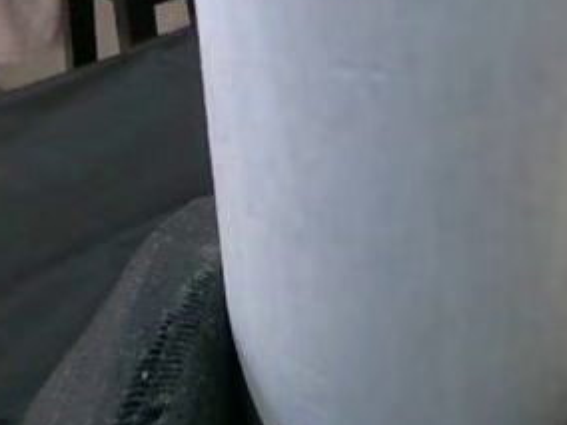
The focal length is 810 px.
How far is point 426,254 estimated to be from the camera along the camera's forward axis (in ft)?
0.183

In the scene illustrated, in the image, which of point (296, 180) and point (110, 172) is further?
point (110, 172)

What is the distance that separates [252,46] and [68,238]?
0.953 ft

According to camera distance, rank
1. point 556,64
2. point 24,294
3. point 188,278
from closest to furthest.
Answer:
1. point 556,64
2. point 188,278
3. point 24,294

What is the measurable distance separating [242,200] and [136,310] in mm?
16

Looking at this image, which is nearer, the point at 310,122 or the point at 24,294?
the point at 310,122

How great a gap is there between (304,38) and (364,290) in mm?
18

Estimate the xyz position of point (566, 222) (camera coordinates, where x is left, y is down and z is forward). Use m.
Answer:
(-0.020, 0.001, 0.057)

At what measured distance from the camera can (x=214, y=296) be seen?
72mm

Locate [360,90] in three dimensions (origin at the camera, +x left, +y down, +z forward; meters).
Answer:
(-0.005, -0.008, 0.052)

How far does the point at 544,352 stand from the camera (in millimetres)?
61

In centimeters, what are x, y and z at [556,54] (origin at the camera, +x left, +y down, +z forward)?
(-1.8, -1.0, 5.2)

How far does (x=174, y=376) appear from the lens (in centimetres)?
6.6

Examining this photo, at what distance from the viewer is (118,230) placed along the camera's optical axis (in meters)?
0.334

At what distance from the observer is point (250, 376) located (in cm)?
7.0

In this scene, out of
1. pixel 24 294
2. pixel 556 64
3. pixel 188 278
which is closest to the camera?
pixel 556 64

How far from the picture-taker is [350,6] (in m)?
0.051

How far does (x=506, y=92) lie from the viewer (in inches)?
2.03

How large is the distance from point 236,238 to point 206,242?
0.013 metres

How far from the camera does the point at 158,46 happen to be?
1.589ft

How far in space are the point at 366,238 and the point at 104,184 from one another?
0.316 m

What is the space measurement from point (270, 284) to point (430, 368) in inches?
0.52

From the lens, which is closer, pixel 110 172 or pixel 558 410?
pixel 558 410
